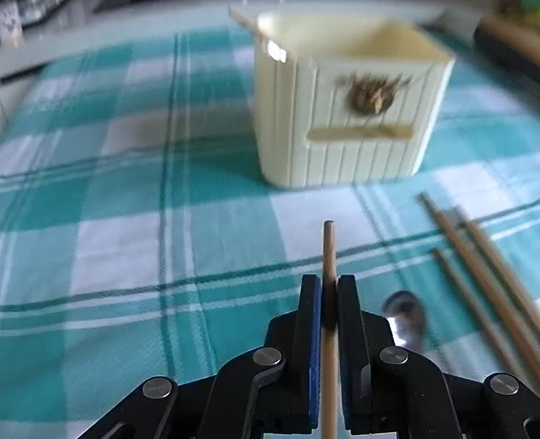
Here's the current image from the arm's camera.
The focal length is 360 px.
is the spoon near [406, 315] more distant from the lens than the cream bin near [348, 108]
No

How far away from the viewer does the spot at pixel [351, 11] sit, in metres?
Around 0.624 m

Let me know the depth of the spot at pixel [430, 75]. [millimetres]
Around 244 mm

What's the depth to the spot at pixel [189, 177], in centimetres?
Around 33.1 cm

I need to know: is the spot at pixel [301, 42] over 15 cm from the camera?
Yes

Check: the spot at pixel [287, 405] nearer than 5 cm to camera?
No

